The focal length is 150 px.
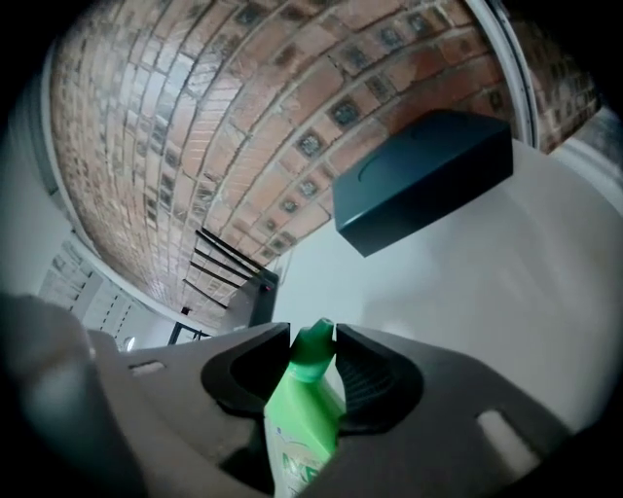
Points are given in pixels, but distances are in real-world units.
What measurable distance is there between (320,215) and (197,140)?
0.319m

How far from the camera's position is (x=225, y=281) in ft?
1.487

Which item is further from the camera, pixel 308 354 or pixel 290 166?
pixel 290 166

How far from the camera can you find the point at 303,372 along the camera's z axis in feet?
0.308

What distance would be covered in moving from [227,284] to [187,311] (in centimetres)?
119.2

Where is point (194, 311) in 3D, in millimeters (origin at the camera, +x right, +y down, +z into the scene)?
(-1260, 664, 1249)

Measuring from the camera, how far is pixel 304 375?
9.3cm

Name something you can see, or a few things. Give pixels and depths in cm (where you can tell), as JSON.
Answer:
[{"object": "green bottle", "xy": [304, 413]}, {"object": "dark box", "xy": [422, 180], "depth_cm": 11.7}, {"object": "brick wall", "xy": [242, 97]}, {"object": "antennaed router", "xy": [261, 293], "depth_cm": 30.7}, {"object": "white table", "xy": [487, 293]}]

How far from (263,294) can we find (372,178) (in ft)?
0.987

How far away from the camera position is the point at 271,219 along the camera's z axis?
1.168 ft

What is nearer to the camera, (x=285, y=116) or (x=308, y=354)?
(x=308, y=354)

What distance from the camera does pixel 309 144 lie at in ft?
0.752

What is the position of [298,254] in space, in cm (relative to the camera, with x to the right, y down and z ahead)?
(-3.7, 1.3, 36.9)

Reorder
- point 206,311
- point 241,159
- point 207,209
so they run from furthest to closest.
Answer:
1. point 206,311
2. point 207,209
3. point 241,159

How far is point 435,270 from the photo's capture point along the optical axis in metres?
0.126

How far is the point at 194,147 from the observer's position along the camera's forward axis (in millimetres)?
224

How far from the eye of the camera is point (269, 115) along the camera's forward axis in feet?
0.634

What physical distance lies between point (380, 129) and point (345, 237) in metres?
0.204
